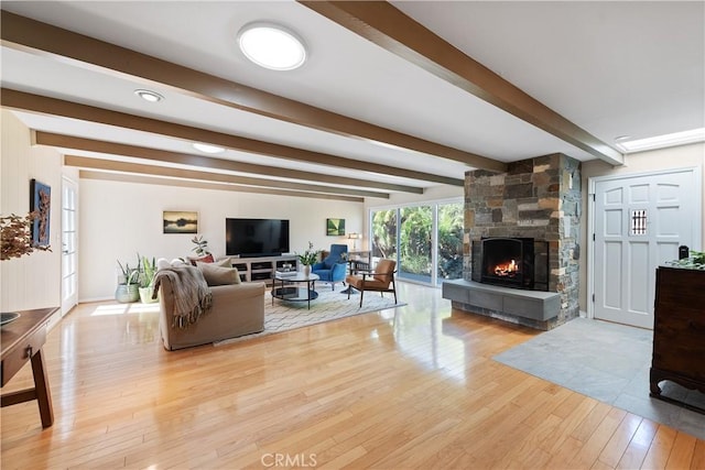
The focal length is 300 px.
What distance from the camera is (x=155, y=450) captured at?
6.02 feet

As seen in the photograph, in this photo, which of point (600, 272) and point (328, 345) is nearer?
point (328, 345)

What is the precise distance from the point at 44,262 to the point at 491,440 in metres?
5.20

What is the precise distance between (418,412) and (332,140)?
2904 millimetres

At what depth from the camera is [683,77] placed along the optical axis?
217 centimetres

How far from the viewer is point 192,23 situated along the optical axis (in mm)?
1588

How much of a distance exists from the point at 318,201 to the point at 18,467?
724cm

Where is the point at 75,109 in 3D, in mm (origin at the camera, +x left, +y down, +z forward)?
(2389, -1083, 2559)

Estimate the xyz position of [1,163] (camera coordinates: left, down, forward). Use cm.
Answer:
(318, -65, 269)

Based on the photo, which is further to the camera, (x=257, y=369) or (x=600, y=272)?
(x=600, y=272)

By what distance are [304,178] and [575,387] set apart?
187 inches

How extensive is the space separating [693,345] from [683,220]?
2.27 metres

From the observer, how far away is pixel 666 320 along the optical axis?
7.95 ft

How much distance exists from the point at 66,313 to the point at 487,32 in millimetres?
6444

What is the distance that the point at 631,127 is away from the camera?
3170 mm

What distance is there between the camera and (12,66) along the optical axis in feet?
6.61

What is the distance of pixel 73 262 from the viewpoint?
201 inches

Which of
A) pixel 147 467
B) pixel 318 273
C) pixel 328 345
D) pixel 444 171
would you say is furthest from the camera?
pixel 318 273

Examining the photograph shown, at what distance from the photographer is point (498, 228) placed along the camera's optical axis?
4.75m

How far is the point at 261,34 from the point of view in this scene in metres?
1.64

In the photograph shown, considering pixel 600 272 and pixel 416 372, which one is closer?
pixel 416 372

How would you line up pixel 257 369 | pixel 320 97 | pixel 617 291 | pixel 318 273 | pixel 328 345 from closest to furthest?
pixel 320 97 → pixel 257 369 → pixel 328 345 → pixel 617 291 → pixel 318 273

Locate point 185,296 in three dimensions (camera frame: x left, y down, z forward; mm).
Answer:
(1836, 679, 3264)
